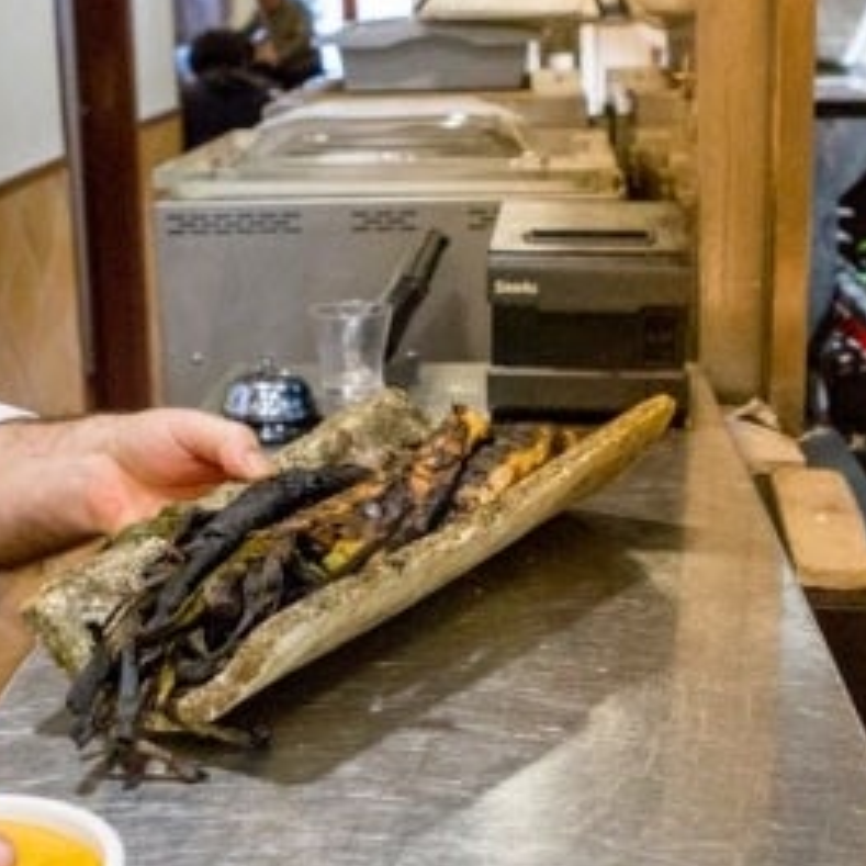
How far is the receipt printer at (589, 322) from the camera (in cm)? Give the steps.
Opposite edges: (589, 200), (589, 417)
Physical span ≈ 21.7 cm
Span in the image = 417 − 200 = 217 px
Focal length ≈ 1870 px
Depth = focal length × physical span ÷ span in the image = 1870 × 21.7 ÷ 217 = 187.0 cm
